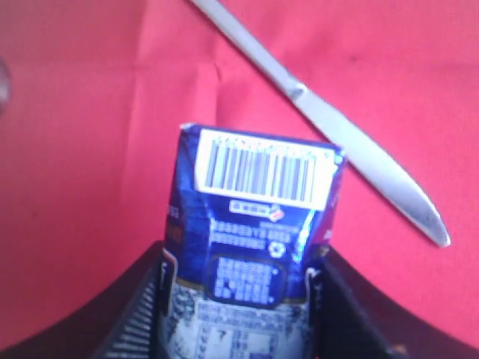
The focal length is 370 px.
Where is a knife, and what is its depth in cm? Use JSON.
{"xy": [371, 161], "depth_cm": 19.0}
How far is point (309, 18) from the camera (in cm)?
21.4
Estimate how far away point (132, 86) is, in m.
0.23
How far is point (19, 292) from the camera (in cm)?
21.8
